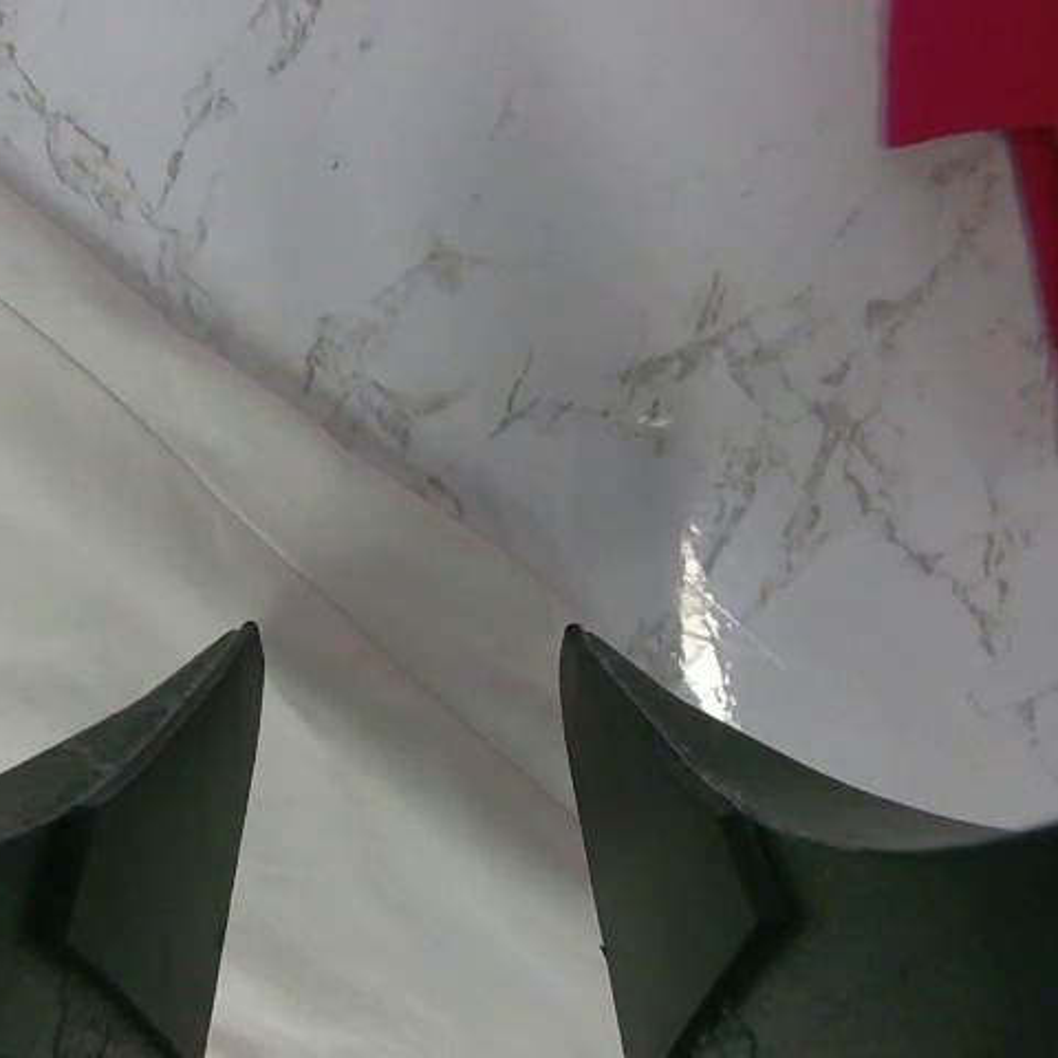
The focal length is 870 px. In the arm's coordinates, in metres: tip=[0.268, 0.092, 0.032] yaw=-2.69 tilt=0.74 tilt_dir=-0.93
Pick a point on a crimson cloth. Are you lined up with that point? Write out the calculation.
Crimson cloth: at (1028, 67)
Where the gripper would land if it went straight down: (426, 621)
Gap right in the picture ≈ 0.092 m
Gap up in the picture ≈ 0.091 m
Picture right, in the arm's axes = (cos(yaw), sin(yaw)) = (cos(-2.69), sin(-2.69)) = (-0.900, -0.436)
Picture up, in the arm's axes = (-sin(yaw), cos(yaw)) = (0.436, -0.900)
Move = gap right × picture right + gap up × picture up = 0.092 × (-0.900, -0.436) + 0.091 × (0.436, -0.900) = (-0.043, -0.122) m
Target = tip + move = (0.268, 0.092) + (-0.043, -0.122) = (0.225, -0.030) m
Length of the move = √((-0.043)² + (-0.122)²) = 0.129 m
Lined up (within 0.02 m)? 0.129 ≥ 0.02, so no
